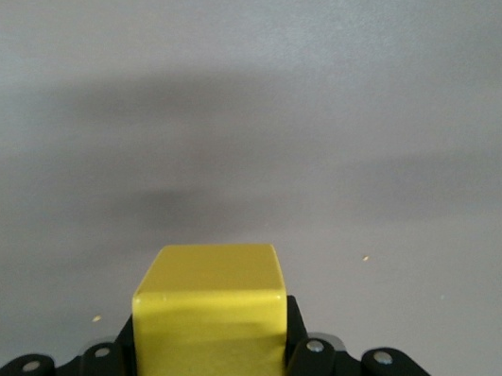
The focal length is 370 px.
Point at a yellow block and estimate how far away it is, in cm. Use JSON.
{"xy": [211, 306], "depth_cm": 11.3}
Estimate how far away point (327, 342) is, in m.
0.117
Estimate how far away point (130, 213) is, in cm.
30.0
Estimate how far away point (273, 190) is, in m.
0.292
